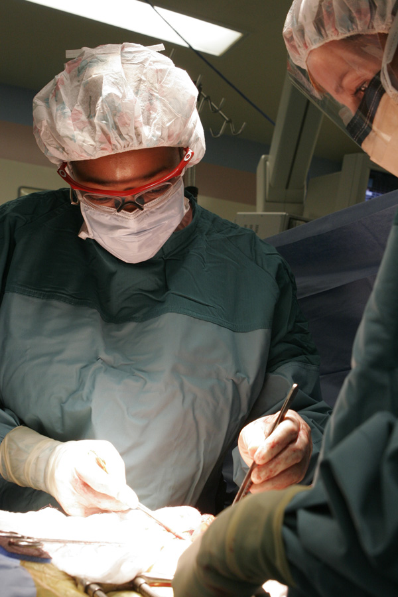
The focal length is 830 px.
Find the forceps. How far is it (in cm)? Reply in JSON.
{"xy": [253, 465], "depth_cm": 93.9}
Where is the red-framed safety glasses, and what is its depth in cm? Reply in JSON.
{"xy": [129, 191], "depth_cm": 109.2}
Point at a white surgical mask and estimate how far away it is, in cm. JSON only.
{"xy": [134, 225], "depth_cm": 111.4}
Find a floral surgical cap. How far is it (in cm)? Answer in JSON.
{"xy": [117, 105], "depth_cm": 105.6}
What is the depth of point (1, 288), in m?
1.126
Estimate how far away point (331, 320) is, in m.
1.367
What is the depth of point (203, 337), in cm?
110.2
